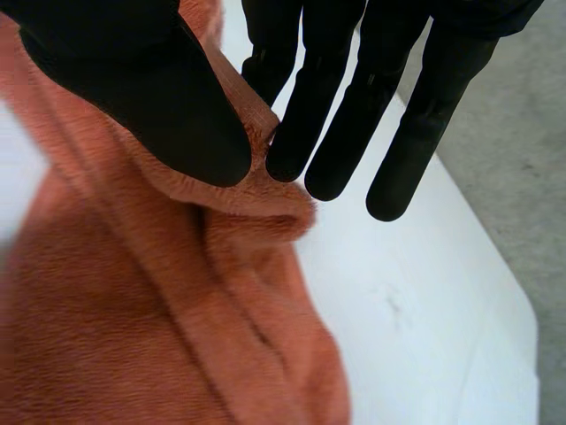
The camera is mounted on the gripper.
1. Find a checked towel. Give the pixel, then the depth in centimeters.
Can't see any checked towel.
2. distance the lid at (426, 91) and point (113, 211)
No lid in this image.
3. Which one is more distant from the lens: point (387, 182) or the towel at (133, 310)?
The towel at (133, 310).
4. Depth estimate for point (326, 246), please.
Approximately 29.9 cm.
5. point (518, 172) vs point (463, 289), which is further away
Point (518, 172).
